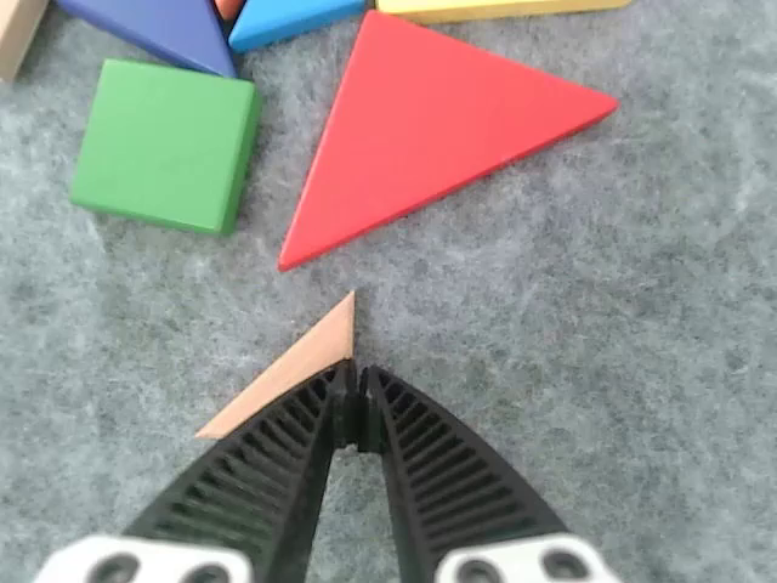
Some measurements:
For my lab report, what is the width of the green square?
Approx. 3.6 cm.

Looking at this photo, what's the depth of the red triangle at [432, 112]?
Approx. 13.2 cm.

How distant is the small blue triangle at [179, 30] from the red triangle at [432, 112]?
Approx. 6.2 cm.

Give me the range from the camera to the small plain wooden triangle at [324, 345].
Approx. 12.8 cm.

